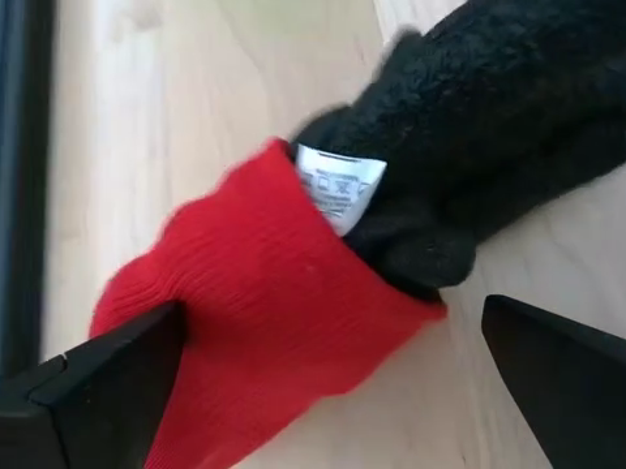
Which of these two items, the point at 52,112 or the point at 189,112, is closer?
the point at 189,112

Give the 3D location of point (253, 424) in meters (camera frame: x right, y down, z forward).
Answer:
(-0.016, 0.049, 0.108)

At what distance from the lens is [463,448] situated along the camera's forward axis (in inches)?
4.51

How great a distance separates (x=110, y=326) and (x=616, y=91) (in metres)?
0.122

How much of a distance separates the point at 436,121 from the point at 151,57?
0.473 ft

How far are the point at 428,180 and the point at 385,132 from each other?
1.4 centimetres

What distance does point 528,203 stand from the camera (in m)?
0.105

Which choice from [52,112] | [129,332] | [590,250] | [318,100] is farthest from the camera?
[52,112]

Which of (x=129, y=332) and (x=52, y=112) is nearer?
(x=129, y=332)

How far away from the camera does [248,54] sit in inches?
6.48

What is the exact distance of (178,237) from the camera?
0.309 feet

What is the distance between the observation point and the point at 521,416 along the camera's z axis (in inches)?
4.46

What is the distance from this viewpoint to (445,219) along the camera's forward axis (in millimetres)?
97

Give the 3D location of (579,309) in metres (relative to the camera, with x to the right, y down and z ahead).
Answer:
(0.071, 0.020, 0.115)

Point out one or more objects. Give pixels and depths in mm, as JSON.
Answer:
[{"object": "red cuff", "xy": [264, 313], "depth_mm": 91}]

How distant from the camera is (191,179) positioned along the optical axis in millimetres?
158

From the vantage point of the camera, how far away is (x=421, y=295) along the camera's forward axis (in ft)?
0.315

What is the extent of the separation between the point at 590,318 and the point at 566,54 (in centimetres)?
7.0
